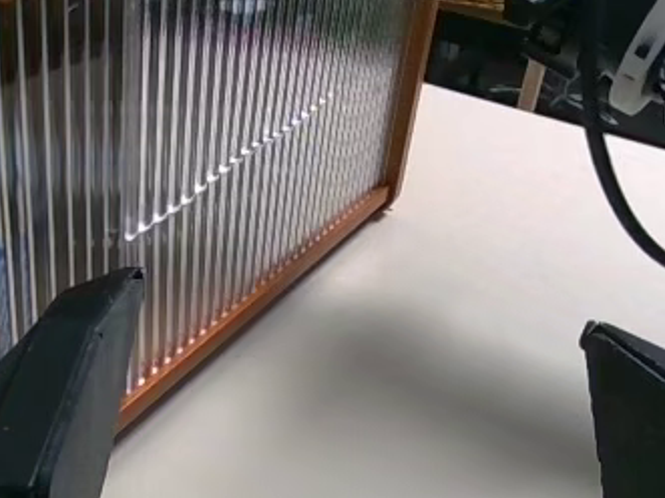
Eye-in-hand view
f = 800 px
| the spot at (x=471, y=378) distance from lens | 356 millimeters |
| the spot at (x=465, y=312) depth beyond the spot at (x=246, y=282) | 55 millimeters |
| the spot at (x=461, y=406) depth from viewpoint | 339 millimeters |
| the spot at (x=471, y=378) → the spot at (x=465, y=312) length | 53 millimeters |
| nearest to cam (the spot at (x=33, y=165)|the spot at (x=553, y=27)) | The spot at (x=33, y=165) |
